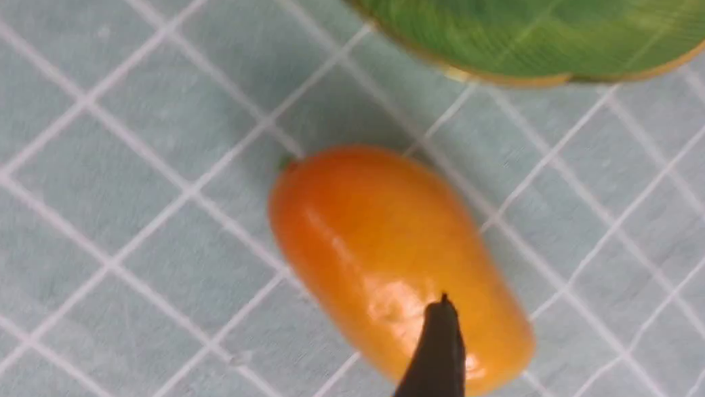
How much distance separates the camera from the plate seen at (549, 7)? Maybe 251 millimeters.
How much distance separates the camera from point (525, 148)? Maybe 267 millimeters.
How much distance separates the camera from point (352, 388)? Maybe 258 millimeters.
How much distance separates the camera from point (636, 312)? Maybe 289 millimeters.
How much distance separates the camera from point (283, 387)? Maybe 251 millimeters.
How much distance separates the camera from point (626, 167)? Maybe 280 millimeters.
